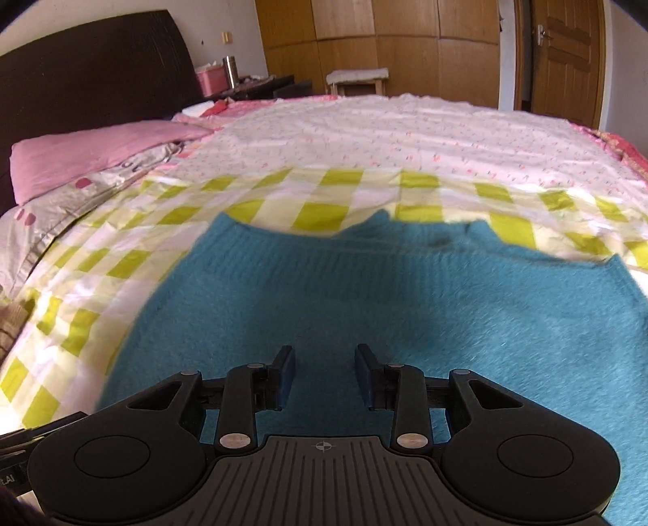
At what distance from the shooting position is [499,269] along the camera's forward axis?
0.193 m

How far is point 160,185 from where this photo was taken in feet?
1.767

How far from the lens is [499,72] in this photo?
1.403 meters

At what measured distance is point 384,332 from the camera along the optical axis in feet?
0.570

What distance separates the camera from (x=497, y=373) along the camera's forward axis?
0.140m

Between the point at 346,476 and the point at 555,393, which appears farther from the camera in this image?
the point at 555,393

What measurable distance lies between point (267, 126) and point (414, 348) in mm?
798

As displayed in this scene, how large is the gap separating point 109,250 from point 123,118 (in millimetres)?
838

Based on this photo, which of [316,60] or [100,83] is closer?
[100,83]

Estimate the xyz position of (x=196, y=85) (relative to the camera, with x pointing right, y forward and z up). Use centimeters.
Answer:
(-61.8, 114.5, 94.1)

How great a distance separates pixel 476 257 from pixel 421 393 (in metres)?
0.160

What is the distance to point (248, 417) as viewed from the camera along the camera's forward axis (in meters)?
0.065

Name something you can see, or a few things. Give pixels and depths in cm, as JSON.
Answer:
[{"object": "nightstand", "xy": [251, 84], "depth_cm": 121.6}, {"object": "stool", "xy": [357, 77], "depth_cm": 148.3}, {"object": "floral sheet", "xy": [405, 137], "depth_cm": 54.9}, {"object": "wooden wardrobe", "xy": [385, 36], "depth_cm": 147.3}, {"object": "teal knitted sweater", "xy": [405, 307], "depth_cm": 18.4}]

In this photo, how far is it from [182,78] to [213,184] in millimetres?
1035

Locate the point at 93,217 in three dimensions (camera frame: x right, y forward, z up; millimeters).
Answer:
(-472, 477, 129)

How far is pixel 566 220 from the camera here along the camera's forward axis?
298 millimetres

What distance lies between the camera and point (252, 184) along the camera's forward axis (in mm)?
457

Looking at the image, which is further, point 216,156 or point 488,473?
point 216,156
